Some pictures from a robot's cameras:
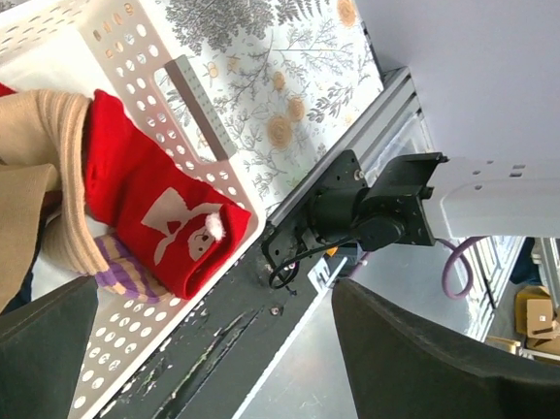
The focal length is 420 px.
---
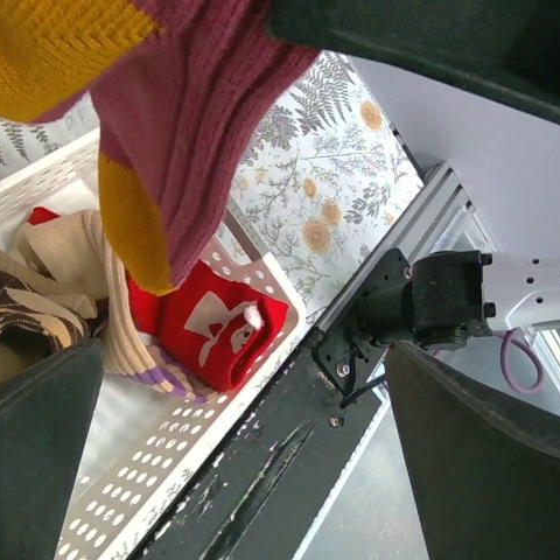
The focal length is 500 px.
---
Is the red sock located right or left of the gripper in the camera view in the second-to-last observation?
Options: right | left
left
